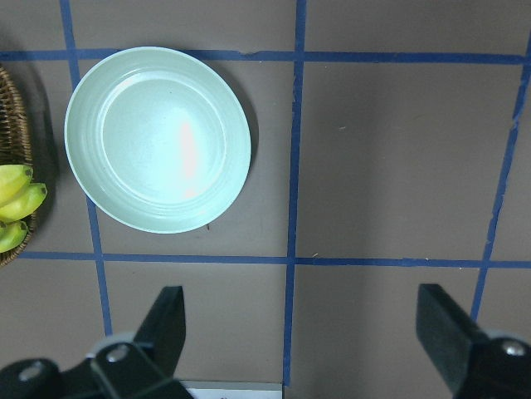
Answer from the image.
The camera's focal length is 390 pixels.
For alignment with the plate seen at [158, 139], would you move the gripper left or right? Tell me briefly.

Left!

With 200mm more along my pointing direction, would I still be short of the plate?

yes

